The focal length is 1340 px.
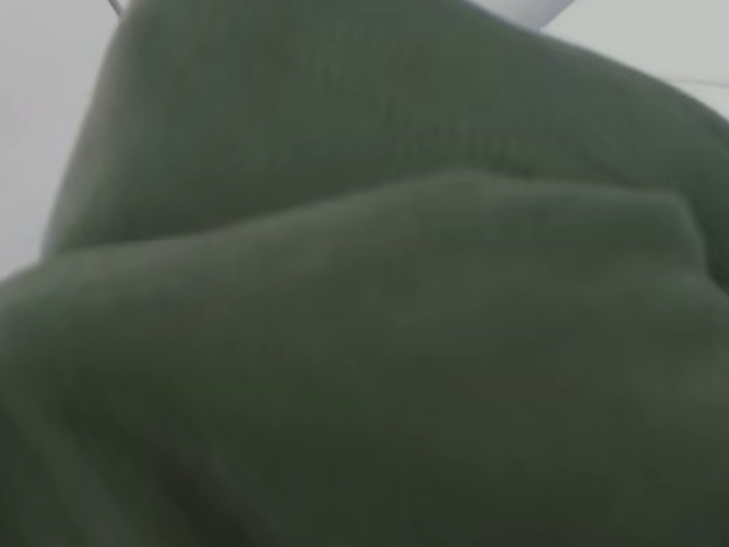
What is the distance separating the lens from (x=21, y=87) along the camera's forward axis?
65.4cm

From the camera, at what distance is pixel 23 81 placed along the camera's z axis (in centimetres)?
65.3

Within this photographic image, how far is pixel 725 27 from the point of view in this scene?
2.064 feet

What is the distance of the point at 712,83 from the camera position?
1.950 ft
